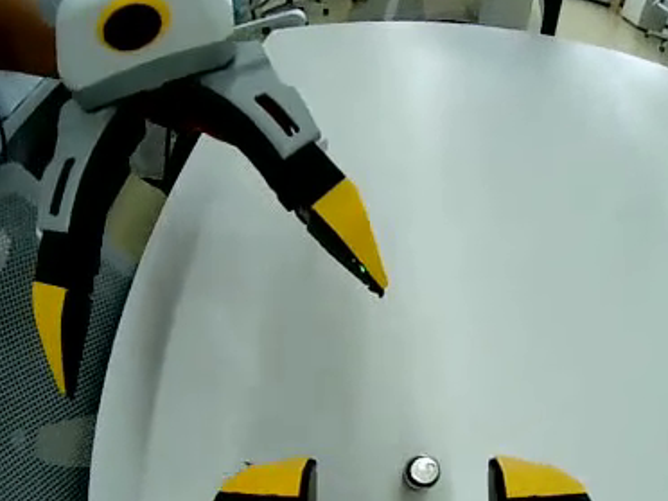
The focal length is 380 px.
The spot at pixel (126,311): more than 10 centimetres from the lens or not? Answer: yes
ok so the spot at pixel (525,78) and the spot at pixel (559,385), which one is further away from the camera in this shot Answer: spot at pixel (525,78)
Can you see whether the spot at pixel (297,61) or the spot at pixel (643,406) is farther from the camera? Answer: spot at pixel (297,61)
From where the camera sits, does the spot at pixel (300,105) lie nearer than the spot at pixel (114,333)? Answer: yes
